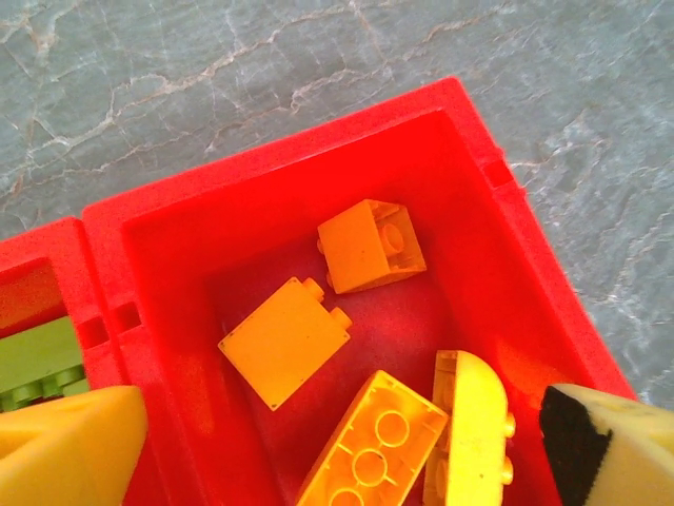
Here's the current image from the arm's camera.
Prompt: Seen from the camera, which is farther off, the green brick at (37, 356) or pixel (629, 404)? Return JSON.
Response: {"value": "green brick at (37, 356)"}

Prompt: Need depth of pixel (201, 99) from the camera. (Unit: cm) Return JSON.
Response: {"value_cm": 21}

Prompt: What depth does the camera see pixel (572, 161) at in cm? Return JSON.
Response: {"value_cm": 21}

